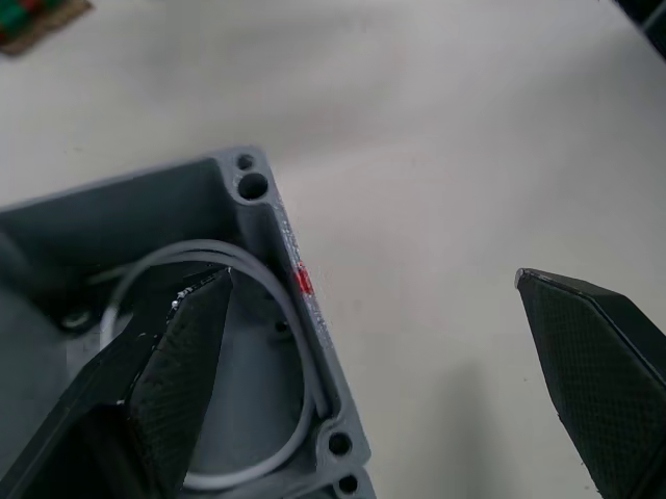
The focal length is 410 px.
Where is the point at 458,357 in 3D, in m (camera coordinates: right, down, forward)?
(0.037, 0.032, 0.120)

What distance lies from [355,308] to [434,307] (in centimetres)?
2.5

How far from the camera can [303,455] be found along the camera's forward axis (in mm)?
98

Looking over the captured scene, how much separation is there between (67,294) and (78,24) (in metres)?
0.128

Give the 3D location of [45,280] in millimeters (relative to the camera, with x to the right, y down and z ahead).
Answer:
(-75, 8, 105)

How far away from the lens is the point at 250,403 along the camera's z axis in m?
0.111

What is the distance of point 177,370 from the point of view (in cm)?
6.7

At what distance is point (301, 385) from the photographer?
112 millimetres

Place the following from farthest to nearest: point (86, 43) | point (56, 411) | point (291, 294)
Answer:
1. point (86, 43)
2. point (291, 294)
3. point (56, 411)

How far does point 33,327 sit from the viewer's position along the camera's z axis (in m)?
0.103

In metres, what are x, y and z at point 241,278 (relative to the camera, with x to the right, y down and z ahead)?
(-0.027, 0.009, 0.121)

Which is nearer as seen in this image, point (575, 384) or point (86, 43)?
point (575, 384)

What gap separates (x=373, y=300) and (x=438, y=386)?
31 millimetres

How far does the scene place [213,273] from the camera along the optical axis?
90 mm

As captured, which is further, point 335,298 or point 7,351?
point 335,298

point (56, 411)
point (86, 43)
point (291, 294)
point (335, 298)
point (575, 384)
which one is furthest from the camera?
point (86, 43)

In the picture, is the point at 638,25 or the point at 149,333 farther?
the point at 638,25

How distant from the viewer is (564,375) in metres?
0.080

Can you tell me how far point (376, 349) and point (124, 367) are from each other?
0.255ft

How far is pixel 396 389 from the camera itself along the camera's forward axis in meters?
0.116

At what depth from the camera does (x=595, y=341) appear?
0.228 feet

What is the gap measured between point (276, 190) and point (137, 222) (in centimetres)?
4.1
